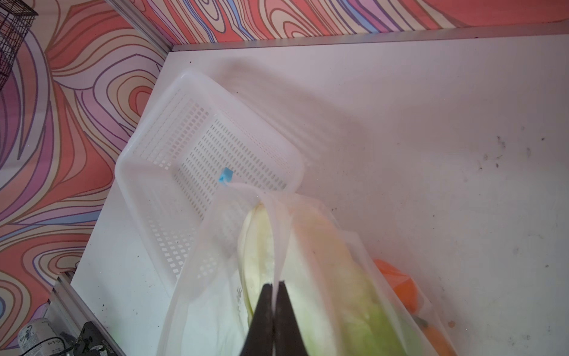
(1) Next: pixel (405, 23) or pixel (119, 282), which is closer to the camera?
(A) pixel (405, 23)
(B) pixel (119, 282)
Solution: A
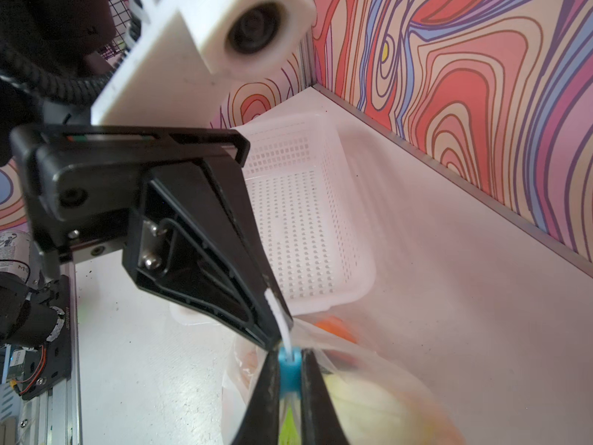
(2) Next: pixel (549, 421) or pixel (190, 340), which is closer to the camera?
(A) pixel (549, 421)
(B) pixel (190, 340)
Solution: A
